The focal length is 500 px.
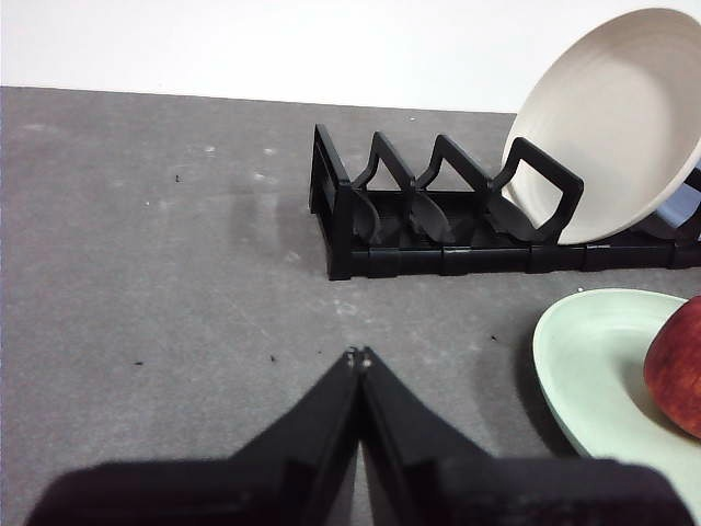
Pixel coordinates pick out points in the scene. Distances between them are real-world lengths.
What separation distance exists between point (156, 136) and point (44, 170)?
130mm

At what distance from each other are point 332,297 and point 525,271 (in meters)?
0.17

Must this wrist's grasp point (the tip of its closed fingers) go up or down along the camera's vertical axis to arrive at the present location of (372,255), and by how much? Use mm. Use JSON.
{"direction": "up", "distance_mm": 33}

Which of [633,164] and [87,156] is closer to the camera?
[633,164]

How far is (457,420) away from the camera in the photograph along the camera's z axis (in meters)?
0.27

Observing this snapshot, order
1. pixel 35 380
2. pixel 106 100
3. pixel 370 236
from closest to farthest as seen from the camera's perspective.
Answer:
pixel 35 380 < pixel 370 236 < pixel 106 100

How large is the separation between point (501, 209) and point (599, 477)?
0.42 m

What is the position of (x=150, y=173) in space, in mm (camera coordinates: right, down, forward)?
(-200, -86, 480)

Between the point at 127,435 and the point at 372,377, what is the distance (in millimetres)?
185

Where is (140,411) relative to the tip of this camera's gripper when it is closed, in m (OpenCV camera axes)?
(-0.111, 0.049, 0.122)

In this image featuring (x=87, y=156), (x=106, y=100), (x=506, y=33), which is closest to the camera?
(x=87, y=156)

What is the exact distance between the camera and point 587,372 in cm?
31.2

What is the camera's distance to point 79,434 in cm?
24.0

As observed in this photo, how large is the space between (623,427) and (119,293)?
316mm

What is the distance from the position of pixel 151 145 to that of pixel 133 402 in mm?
358

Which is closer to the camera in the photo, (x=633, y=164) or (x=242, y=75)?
(x=633, y=164)

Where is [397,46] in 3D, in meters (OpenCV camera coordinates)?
(0.056, -0.317, 0.729)

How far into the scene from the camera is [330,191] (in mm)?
380

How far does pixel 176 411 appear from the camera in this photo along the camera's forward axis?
0.844 feet

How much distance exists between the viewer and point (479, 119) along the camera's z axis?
765mm

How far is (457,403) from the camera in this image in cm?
28.4

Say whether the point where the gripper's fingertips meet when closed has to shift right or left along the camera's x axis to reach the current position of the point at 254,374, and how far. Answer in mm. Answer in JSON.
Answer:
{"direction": "left", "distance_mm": 59}

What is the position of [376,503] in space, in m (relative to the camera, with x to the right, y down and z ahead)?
(0.004, 0.048, 0.101)

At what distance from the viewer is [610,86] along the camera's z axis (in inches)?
17.07

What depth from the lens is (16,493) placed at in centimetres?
21.2

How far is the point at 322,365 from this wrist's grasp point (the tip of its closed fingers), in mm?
168

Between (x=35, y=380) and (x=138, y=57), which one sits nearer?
(x=35, y=380)
